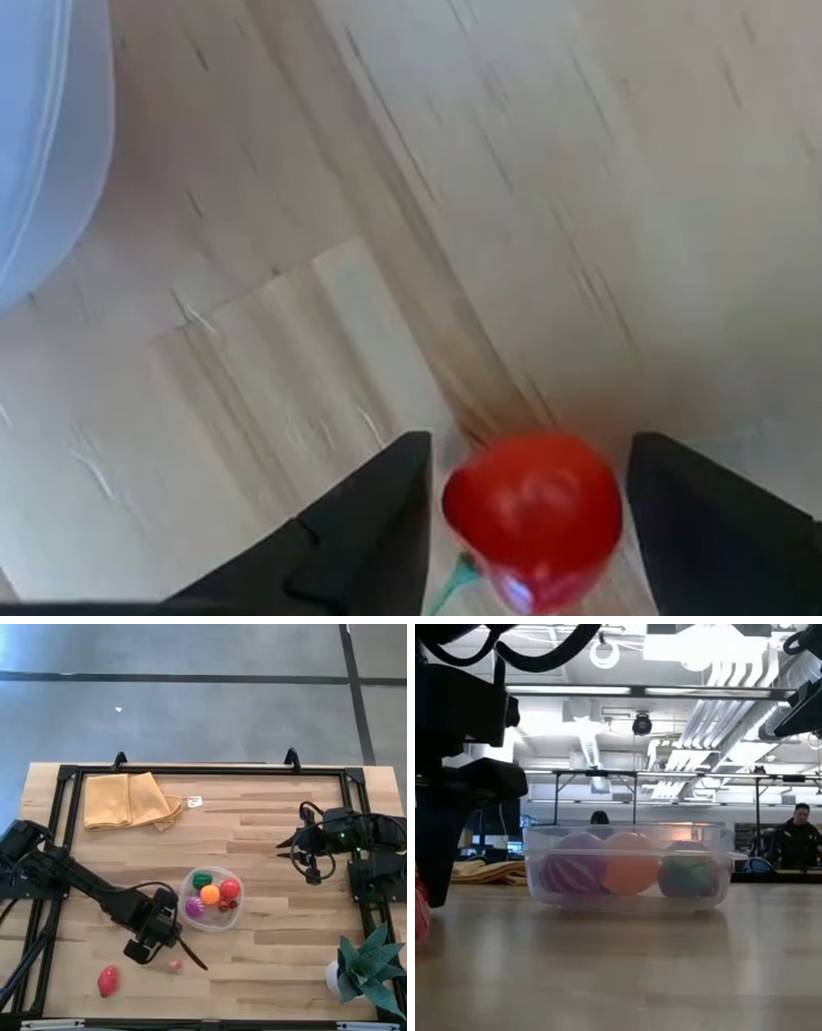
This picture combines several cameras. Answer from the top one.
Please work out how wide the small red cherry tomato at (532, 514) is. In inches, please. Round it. 1 in
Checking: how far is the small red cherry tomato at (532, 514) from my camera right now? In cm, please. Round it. 9 cm
